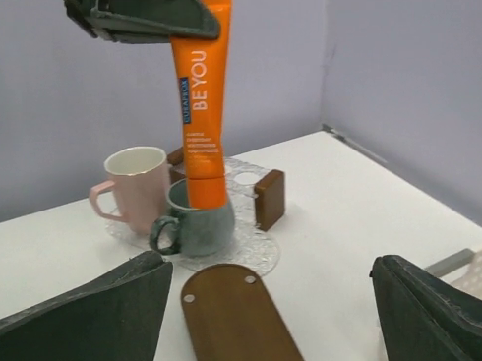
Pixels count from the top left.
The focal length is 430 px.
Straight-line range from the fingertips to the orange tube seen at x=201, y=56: 20 cm.
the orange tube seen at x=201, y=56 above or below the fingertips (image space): Above.
